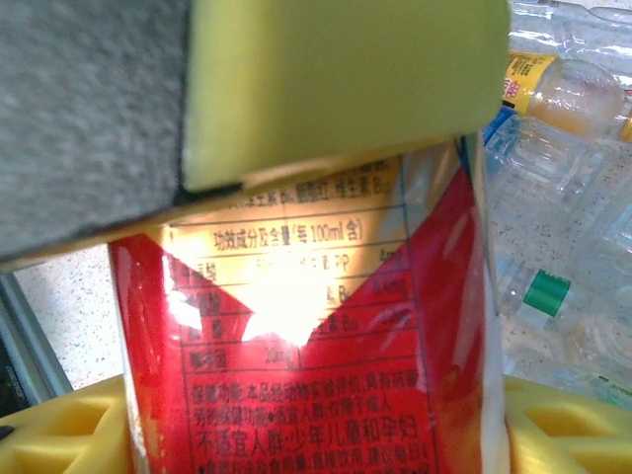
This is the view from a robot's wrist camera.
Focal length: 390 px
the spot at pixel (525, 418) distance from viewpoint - 0.066 metres
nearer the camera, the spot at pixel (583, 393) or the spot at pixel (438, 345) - the spot at pixel (438, 345)
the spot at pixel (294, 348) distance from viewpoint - 0.057 metres
